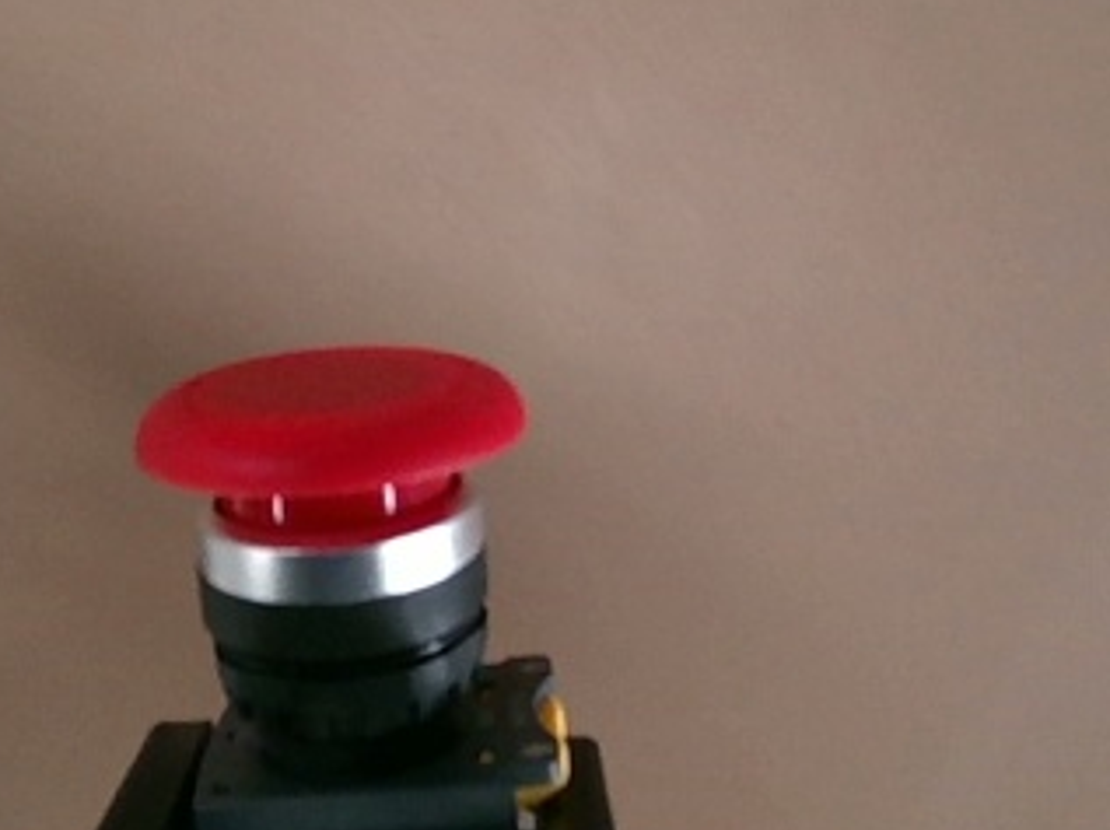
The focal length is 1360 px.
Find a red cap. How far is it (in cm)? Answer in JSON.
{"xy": [330, 425], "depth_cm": 13.7}
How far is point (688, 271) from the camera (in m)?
0.408
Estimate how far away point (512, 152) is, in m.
0.403
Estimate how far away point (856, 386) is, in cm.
41.3
